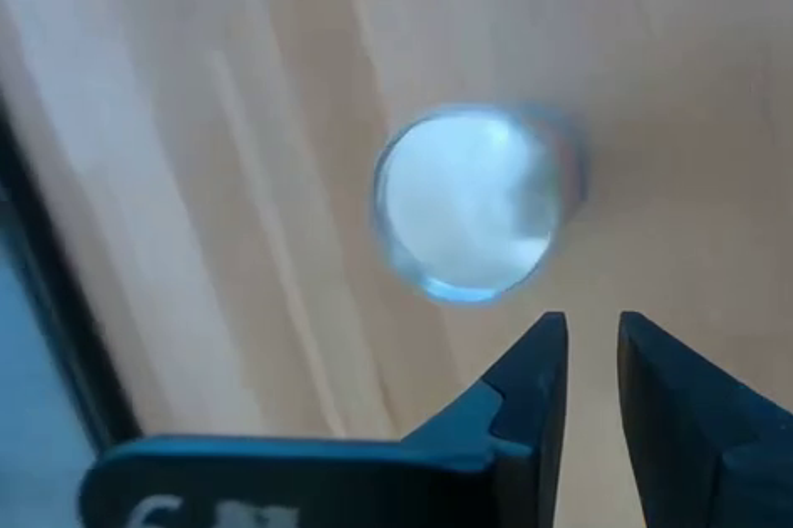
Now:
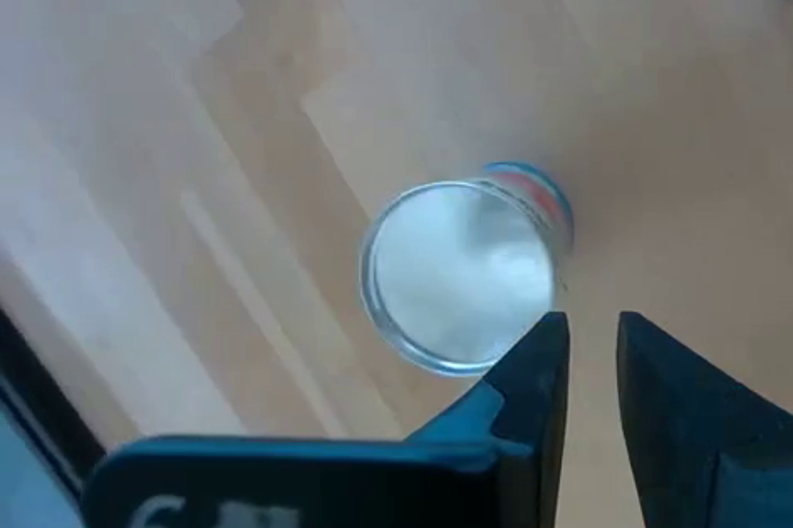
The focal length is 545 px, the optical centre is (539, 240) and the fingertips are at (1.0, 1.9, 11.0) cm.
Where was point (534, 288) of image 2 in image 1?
[534, 242]
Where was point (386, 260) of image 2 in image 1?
[400, 169]
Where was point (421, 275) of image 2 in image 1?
[433, 197]
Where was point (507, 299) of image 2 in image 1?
[508, 245]
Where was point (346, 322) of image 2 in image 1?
[347, 246]
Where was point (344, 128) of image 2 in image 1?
[390, 35]
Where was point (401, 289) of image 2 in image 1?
[410, 203]
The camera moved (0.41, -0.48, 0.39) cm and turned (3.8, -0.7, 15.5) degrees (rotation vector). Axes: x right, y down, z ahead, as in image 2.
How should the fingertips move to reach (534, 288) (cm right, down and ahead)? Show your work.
Match in image 1: (534, 242)
Lens distortion: small
Corrected for the turn = (534, 242) rotated by (-3.8, 0.7, -15.5) degrees = (546, 278)
Parallax in x = 546 - 534 = 12 px
Pixels from centre = 546 - 539 = 7 px
Depth = (focal length × move right - pixels from centre × move ahead) / parallax = (545 × 0.41 - 7 × 0.39) / 12 = (223.45 - 2.73) / 12 = 220.72 / 12 = 18.4 cm
Right of the camera = (x - centre x) × depth / focal length = (534 - 539) × 18.4 / 545 = -0.2 cm
Down from the camera = (y - centre y) × depth / focal length = (288 - 240) × 18.4 / 545 = 1.6 cm
Offset = (right, down, depth) - fingertips = (-0.2, 1.6, 18.4) - (1.0, 1.9, 11.0) = (-1.2, -0.3, 7.4) cm
Is that point where the fingertips would close? no
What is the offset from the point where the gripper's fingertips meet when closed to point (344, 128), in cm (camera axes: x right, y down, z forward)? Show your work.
Match in image 1: (390, 35)
Lens distortion: small, but the shift is too small to rely on once the turn is undone
Depth by eye ≈ 27.7 cm
Right of the camera = (x - centre x) × depth / focal length = (344 - 539) × 27.7 / 545 = -9.9 cm
Down from the camera = (y - centre y) × depth / focal length = (128 - 240) × 27.7 / 545 = -5.7 cm
Offset = (right, down, depth) - fingertips = (-9.9, -5.7, 27.7) - (1.0, 1.9, 11.0) = (-10.9, -7.6, 16.7) cm
Is that point where the fingertips would close? no
